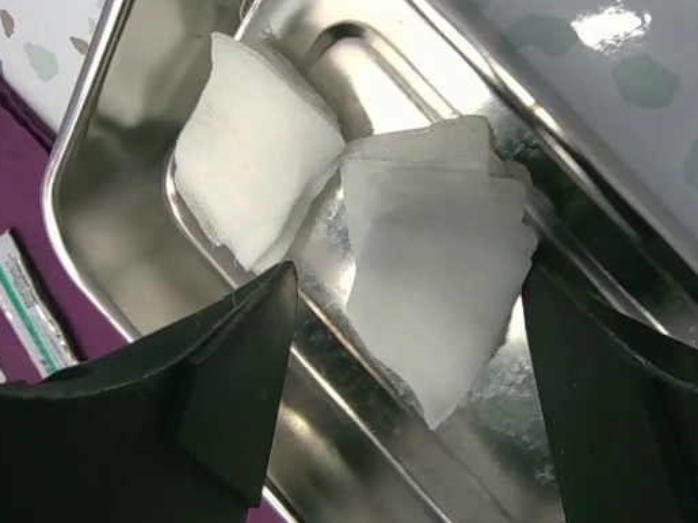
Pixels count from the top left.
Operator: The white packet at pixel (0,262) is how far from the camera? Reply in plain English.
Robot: The camera is 27.5 centimeters from the white packet at pixel (0,262).
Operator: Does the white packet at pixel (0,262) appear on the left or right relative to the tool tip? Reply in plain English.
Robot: Easy: left.
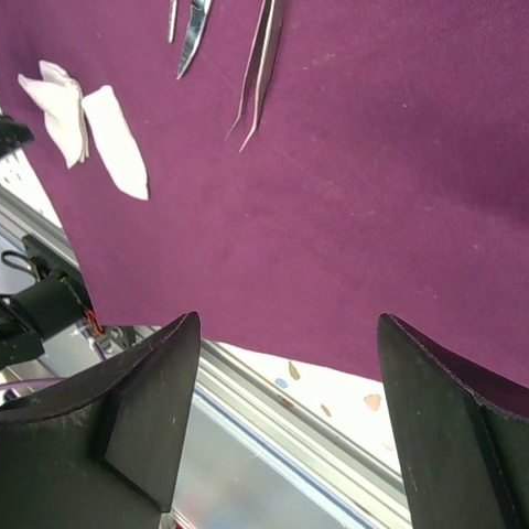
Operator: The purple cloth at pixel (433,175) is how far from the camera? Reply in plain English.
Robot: The camera is 18.4 centimeters from the purple cloth at pixel (433,175).
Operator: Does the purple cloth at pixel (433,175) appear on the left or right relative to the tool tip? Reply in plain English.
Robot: Easy: right.
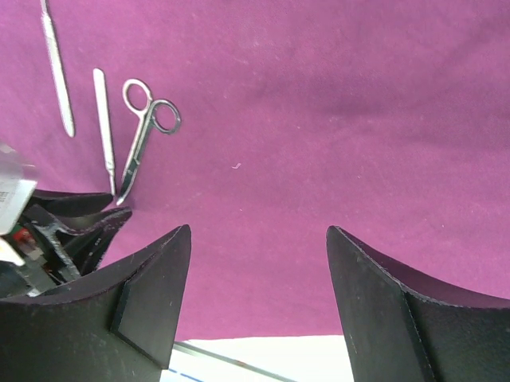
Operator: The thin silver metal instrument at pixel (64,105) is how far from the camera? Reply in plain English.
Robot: The camera is 27.6 centimeters from the thin silver metal instrument at pixel (64,105).
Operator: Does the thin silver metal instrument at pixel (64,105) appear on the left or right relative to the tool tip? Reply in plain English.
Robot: Easy: left.
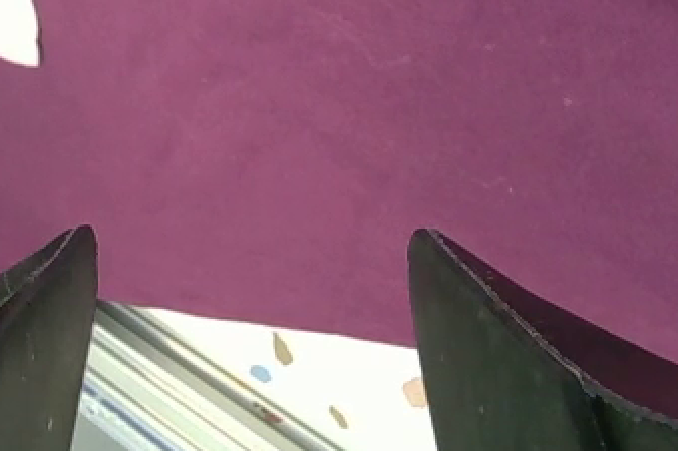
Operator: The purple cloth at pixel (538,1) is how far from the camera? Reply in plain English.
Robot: The camera is 21.3 centimeters from the purple cloth at pixel (538,1).
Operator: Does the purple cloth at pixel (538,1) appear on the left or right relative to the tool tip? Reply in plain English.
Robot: Easy: right.
